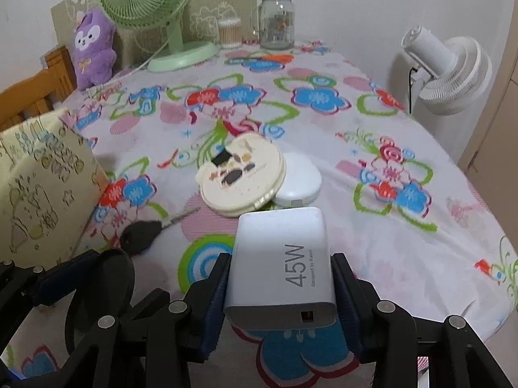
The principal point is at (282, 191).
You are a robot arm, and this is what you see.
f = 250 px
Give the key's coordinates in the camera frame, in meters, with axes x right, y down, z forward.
(-0.115, 0.033, 0.172)

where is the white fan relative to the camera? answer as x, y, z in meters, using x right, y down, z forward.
(0.469, -0.326, 0.491)

